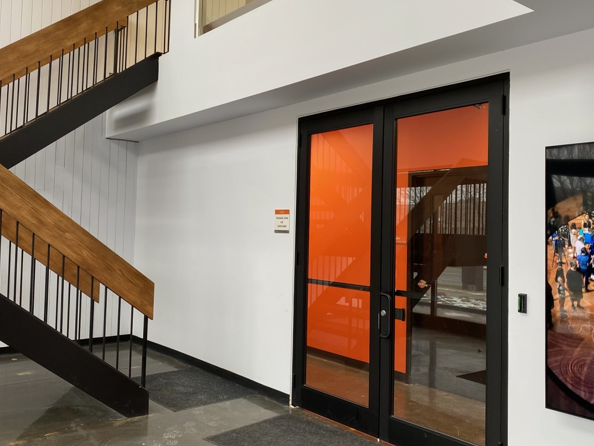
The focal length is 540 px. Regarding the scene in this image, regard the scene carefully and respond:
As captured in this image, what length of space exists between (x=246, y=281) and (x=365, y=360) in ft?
5.29

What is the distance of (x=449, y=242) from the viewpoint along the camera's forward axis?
3674mm

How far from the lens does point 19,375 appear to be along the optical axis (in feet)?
17.7

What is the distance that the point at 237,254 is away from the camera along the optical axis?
17.9ft

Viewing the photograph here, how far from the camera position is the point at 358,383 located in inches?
167

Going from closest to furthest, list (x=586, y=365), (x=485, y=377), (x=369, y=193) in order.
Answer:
(x=586, y=365) → (x=485, y=377) → (x=369, y=193)

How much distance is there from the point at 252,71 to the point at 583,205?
2.71 meters

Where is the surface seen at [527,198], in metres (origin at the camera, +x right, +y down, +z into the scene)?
(1.35, -0.14, 3.23)

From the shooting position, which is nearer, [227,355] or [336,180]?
[336,180]

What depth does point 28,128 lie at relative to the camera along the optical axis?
5033 mm

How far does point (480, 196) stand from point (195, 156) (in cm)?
353

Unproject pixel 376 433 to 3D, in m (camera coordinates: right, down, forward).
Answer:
(0.58, 1.53, 4.06)

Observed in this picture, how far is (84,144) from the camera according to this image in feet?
22.2

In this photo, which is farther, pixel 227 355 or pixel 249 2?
pixel 227 355

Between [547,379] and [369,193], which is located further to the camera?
[369,193]

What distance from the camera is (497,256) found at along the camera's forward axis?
3.40 m

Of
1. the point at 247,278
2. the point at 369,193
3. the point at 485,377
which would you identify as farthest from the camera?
the point at 247,278

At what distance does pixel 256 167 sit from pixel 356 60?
1.89 metres

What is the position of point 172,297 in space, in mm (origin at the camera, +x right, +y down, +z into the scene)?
(-1483, 887, 6449)

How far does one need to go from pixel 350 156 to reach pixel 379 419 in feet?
6.56

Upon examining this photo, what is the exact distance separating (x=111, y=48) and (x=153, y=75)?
167 centimetres

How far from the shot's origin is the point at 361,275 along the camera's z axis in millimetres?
4255

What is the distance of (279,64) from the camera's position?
421cm
